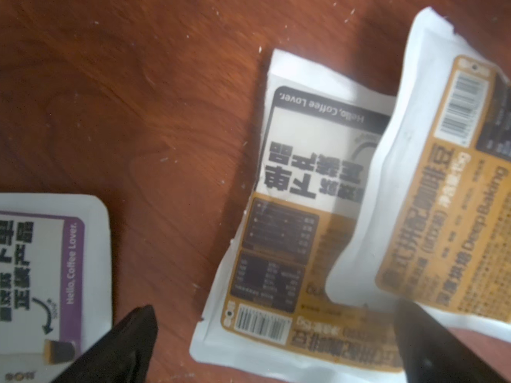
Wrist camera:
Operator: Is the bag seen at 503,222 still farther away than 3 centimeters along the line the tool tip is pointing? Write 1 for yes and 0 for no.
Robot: 0
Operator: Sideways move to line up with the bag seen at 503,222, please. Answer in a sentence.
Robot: Measured left/right from the fingertips, the bag seen at 503,222 sits 8.1 centimeters right.
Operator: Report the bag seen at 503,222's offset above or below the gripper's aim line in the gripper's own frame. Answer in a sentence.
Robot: The up/down offset of the bag seen at 503,222 from the tool axis, in the gripper's frame, is 3.0 centimeters up.
